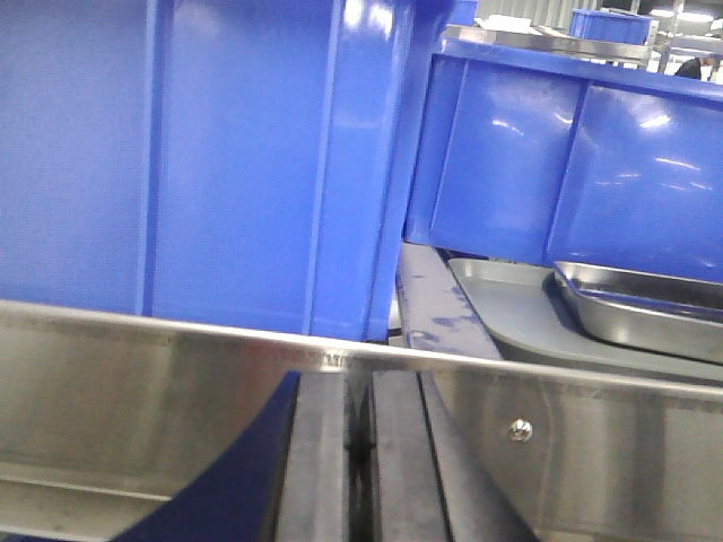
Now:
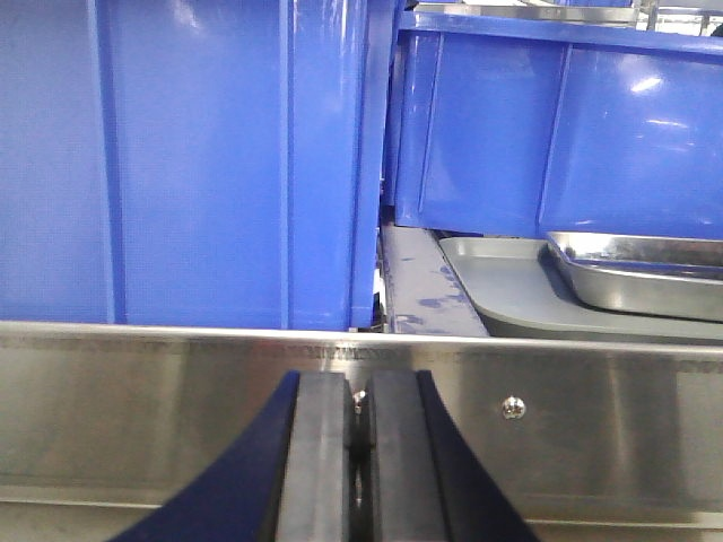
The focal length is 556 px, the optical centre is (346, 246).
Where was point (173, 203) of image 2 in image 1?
[209, 206]
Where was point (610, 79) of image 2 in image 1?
[625, 117]
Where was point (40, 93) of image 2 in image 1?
[92, 89]
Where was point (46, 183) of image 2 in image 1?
[89, 176]
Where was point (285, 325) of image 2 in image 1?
[306, 331]
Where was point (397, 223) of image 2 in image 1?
[407, 239]
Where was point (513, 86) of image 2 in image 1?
[531, 116]
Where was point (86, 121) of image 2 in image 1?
[134, 120]
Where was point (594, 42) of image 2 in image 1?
[613, 81]
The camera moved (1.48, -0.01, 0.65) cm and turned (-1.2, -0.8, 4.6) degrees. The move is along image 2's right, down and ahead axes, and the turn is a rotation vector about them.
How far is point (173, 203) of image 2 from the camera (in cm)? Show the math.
Same point in image 1: (209, 206)
Lens distortion: small
Without the rotation = (209, 206) rotated by (1.2, 0.8, -4.6) degrees = (214, 205)
Shift in x = 214 − 173 = 41 px
Pixels from centre = 214 − 346 = -132 px
Depth = (focal length × move right − pixels from centre × move ahead) ÷ shift = (556 × 1.48 − (-132) × 0.65) ÷ 41 = (822.88 − (-85.8)) ÷ 41 = 908.68 ÷ 41 = 22.2 cm
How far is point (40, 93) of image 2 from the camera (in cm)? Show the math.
Same point in image 1: (92, 89)
Lens distortion: small
Without the rotation = (92, 89) rotated by (1.2, 0.8, -4.6) degrees = (88, 98)
Shift in x = 88 − 40 = 48 px
Pixels from centre = 88 − 346 = -258 px
Depth = (focal length × move right − pixels from centre × move ahead) ÷ shift = (556 × 1.48 − (-258) × 0.65) ÷ 48 = (822.88 − (-167.7)) ÷ 48 = 990.58 ÷ 48 = 20.6 cm
